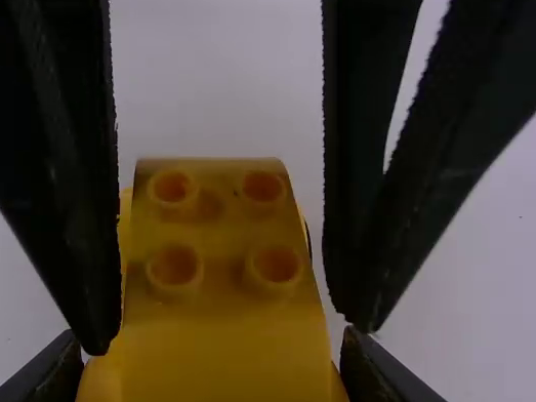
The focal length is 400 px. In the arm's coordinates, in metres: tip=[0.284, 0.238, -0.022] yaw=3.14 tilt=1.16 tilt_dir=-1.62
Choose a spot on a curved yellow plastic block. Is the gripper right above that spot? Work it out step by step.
Curved yellow plastic block: at (218, 358)
Where the gripper would land: (215, 351)
Error right in the picture ≈ -0.002 m
Error up in the picture ≈ -0.013 m
Picture right, in the arm's axes = (cos(yaw), sin(yaw)) = (cos(3.14), sin(3.14)) = (-1.000, 0.002)
Picture up, in the arm's axes = (-sin(yaw), cos(yaw)) = (-0.002, -1.000)
Move = error right × picture right + error up × picture up = -0.002 × (-1.000, 0.002) + (-0.013) × (-0.002, -1.000) = (0.002, 0.013) m
Target = tip + move = (0.284, 0.238) + (0.002, 0.013) = (0.286, 0.251) m
Length of the move = √(0.002² + 0.013²) = 0.013 m
Lined up (within 0.02 m)? 0.013 < 0.02, so yes
